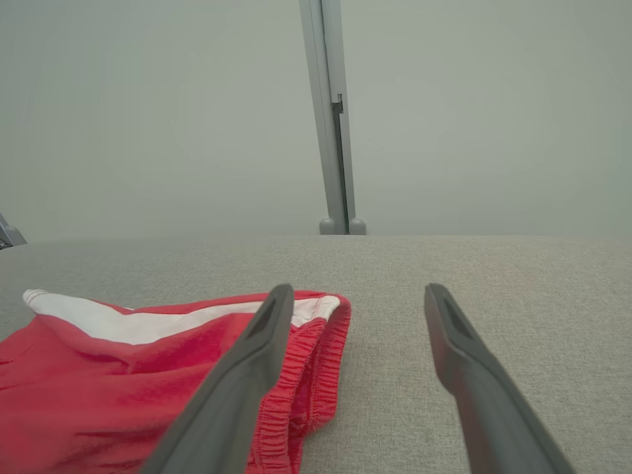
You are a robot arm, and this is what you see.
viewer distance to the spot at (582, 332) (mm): 233
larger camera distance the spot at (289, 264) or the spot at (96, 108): spot at (96, 108)
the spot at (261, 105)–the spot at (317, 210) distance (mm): 249
